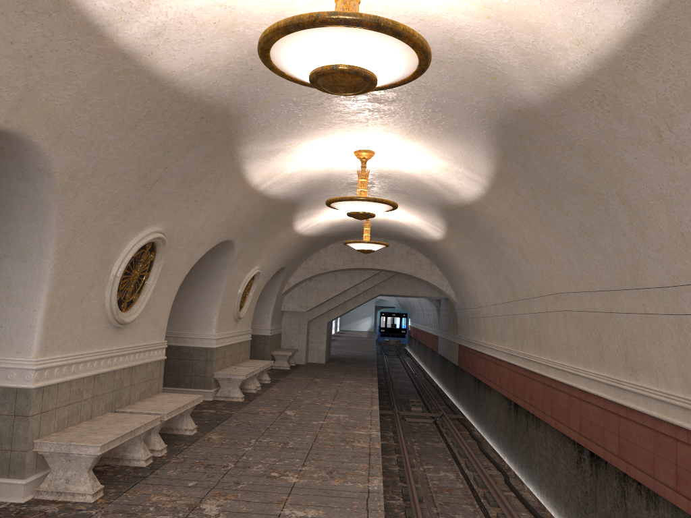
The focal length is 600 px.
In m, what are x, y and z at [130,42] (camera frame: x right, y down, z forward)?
(-1.46, -1.47, 4.06)

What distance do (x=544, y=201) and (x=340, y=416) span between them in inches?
209

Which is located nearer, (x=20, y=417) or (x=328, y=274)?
(x=20, y=417)

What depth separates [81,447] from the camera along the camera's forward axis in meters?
5.27

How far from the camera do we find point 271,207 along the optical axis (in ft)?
33.3

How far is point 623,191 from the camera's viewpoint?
502 cm

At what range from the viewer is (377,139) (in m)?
7.72

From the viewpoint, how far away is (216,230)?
29.2 ft

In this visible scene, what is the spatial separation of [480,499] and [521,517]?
3.30 ft

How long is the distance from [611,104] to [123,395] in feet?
19.9

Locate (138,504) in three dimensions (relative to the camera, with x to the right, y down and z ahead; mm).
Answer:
(-1818, 2161, 5259)

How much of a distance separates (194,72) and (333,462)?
463 centimetres

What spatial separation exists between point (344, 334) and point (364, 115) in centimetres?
3966

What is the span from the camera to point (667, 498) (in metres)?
5.23

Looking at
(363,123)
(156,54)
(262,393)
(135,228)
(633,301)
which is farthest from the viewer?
(262,393)

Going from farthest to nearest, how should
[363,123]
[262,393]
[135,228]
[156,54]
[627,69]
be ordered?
[262,393] → [363,123] → [135,228] → [156,54] → [627,69]

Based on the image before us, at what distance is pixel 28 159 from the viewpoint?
4.43 m

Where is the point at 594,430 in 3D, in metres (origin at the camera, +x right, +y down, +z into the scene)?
(2.91, 2.01, 6.99)

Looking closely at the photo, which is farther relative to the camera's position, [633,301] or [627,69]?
[633,301]

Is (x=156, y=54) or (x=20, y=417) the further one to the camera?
(x=20, y=417)

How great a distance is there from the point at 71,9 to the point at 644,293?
5.11 meters

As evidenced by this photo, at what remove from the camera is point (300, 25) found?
3.07 m

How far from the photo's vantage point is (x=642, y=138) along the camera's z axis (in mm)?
4283
